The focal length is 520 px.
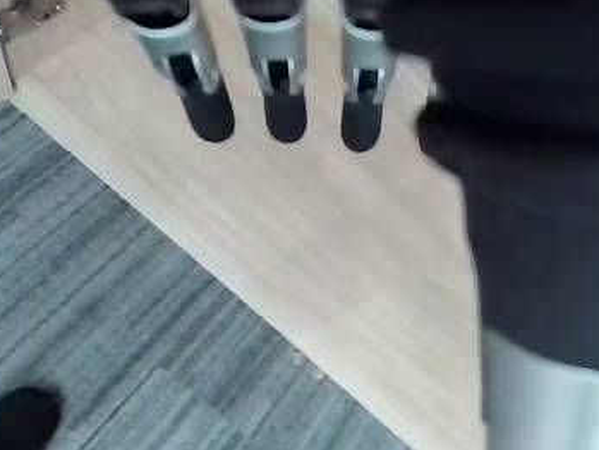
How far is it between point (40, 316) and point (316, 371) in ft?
1.018

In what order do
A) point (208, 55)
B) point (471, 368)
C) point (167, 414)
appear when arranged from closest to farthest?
1. point (208, 55)
2. point (167, 414)
3. point (471, 368)

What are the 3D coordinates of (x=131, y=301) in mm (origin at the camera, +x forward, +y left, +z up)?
(599, 185, -86)

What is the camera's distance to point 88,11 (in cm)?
54.2

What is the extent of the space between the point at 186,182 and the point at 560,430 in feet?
1.843

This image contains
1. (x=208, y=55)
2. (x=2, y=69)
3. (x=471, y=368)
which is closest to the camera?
(x=208, y=55)

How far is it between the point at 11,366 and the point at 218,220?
9.79 inches

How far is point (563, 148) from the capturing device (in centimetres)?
4.4

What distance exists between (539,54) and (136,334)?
598 millimetres

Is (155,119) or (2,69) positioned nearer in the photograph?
(2,69)

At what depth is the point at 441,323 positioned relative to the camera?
64.0 centimetres

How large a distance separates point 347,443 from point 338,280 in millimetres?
207

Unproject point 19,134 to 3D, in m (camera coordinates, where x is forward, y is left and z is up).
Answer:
(0.613, 0.302, 0.097)

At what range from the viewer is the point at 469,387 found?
2.067 feet

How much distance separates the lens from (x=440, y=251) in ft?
2.196

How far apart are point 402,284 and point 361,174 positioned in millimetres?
150

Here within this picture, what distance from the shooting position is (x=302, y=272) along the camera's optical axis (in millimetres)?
603

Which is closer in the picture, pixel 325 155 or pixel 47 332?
pixel 47 332

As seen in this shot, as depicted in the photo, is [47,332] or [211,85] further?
[47,332]

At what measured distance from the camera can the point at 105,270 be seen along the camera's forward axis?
601 millimetres

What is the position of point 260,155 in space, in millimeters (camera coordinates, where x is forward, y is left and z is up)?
(624, 45, 82)

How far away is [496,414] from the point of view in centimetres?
5.8

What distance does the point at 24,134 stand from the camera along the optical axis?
614 mm
